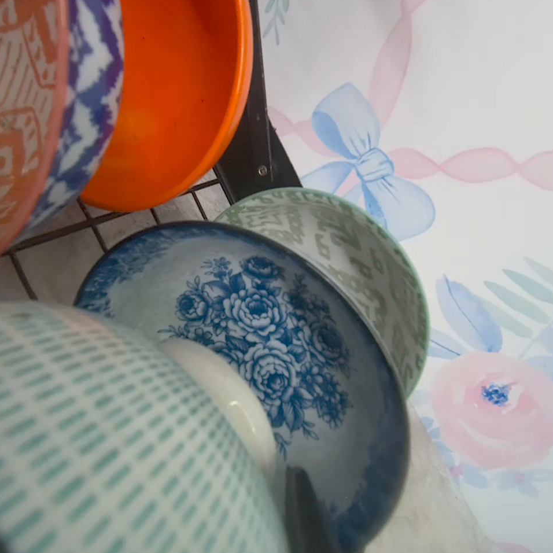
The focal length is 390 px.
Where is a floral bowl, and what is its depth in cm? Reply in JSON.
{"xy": [209, 283], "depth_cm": 15.7}
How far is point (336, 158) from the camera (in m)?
0.357
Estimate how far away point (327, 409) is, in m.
0.154
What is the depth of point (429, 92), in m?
0.309
